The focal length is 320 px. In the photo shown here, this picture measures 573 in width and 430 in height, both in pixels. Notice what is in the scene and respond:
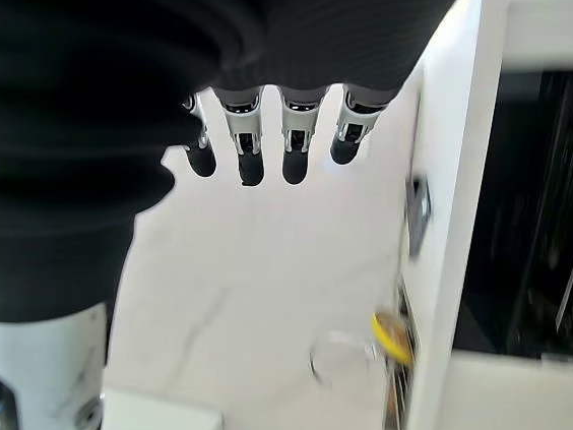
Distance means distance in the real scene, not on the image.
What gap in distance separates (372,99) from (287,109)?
4.2cm

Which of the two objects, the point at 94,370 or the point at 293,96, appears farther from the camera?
the point at 293,96

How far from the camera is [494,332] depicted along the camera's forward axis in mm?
671

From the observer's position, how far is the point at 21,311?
0.190 ft

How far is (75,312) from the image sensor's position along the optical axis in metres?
0.065

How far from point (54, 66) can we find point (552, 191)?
0.744m

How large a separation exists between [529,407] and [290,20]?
0.925 meters

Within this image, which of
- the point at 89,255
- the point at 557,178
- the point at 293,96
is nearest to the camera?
the point at 89,255

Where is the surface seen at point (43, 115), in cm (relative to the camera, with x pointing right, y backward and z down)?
(-3.7, -4.6, -1.5)

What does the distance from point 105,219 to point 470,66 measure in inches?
25.49

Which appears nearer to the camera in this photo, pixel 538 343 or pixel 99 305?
pixel 99 305

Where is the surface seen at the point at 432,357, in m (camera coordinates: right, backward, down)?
(0.300, -0.671, 0.295)

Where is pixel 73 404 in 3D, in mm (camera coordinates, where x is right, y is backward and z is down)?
(-49, -70, 43)

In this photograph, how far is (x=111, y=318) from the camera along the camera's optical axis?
0.086 metres

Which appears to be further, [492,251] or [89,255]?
[492,251]

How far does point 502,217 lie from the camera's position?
0.615 metres

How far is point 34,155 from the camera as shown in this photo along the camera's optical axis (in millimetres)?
49

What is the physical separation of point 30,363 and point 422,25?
11.4 centimetres

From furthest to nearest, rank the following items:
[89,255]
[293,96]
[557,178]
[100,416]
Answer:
[557,178]
[293,96]
[100,416]
[89,255]

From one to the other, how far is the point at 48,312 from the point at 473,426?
3.066ft

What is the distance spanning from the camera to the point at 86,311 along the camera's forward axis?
0.068m

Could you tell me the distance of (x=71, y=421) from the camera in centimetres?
7.1

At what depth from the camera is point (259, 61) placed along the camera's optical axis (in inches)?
3.34
